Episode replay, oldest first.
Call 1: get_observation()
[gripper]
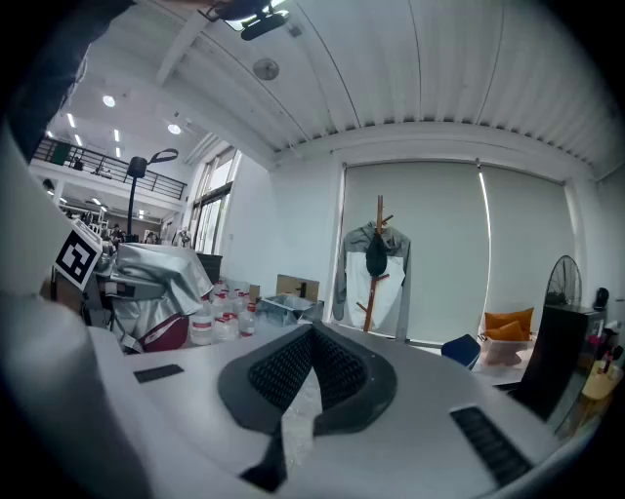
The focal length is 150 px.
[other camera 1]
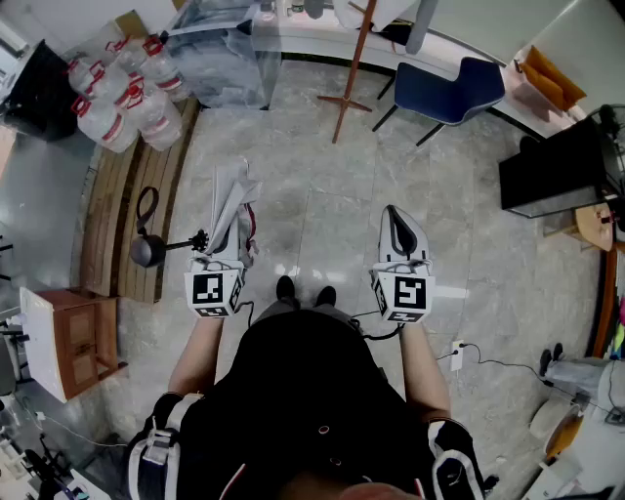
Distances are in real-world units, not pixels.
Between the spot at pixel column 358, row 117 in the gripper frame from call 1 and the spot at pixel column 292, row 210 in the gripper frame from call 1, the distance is 1.44m.
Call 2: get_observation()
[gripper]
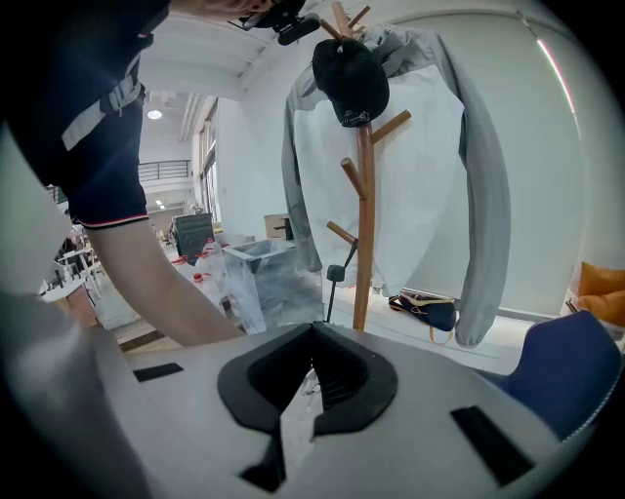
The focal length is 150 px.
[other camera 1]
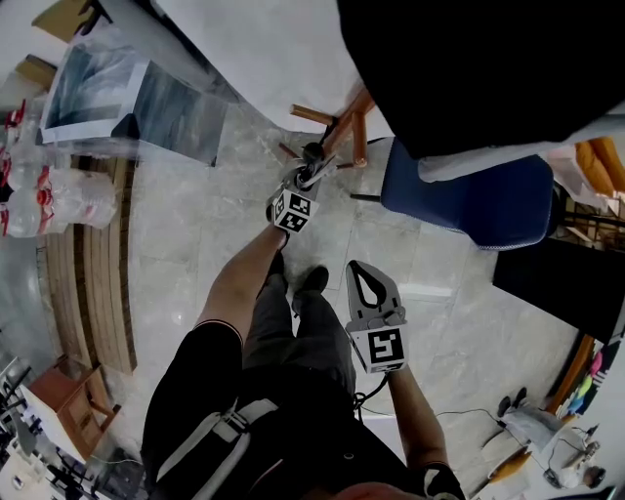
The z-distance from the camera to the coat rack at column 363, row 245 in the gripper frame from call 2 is 0.29m.
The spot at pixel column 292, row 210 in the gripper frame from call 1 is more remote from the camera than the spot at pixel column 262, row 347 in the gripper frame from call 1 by 1.87m.
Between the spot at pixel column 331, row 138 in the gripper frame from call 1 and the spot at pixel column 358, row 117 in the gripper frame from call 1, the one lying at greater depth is the spot at pixel column 331, row 138 in the gripper frame from call 1.
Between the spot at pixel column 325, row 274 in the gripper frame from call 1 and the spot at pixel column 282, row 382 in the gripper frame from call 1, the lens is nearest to the spot at pixel column 282, row 382 in the gripper frame from call 1.
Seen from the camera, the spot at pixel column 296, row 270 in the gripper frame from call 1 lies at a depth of 1.78m.
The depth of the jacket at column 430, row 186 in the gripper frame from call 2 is 0.20m.
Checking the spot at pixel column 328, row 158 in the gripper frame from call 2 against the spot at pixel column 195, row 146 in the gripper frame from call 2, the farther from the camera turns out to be the spot at pixel column 195, row 146 in the gripper frame from call 2.
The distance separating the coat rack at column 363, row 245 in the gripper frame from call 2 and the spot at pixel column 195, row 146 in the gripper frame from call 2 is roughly 6.87m.
